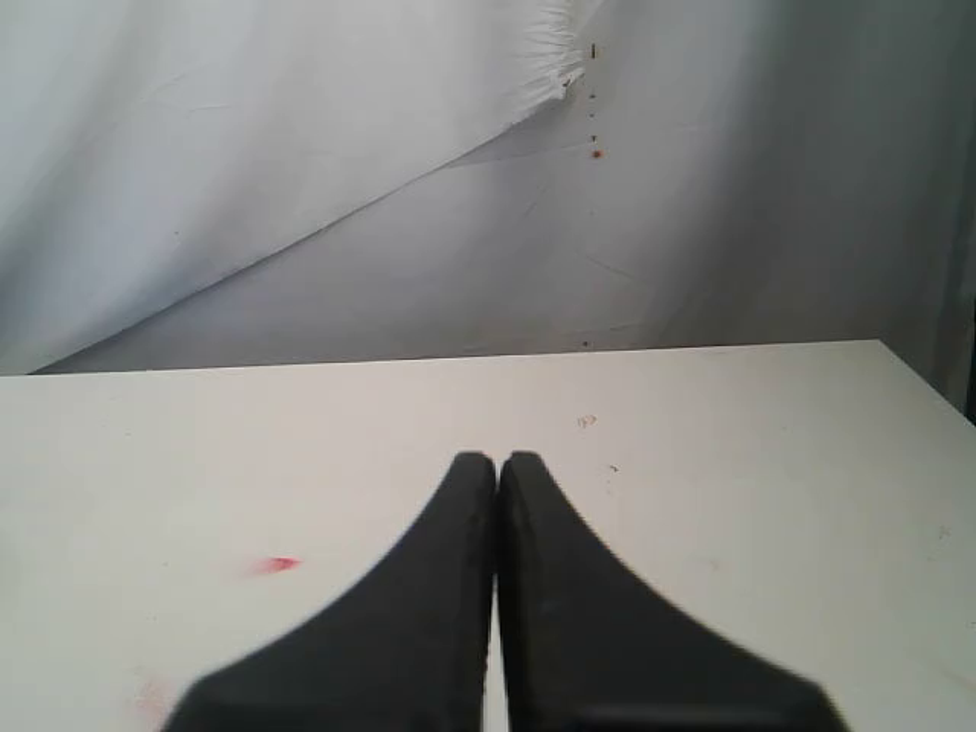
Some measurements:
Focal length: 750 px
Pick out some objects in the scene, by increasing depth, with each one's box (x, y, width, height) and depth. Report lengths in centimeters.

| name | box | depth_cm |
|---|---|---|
| white plastic sheet | [0, 0, 580, 374] | 85.9 |
| white plastic sheet | [56, 0, 920, 400] | 90.0 |

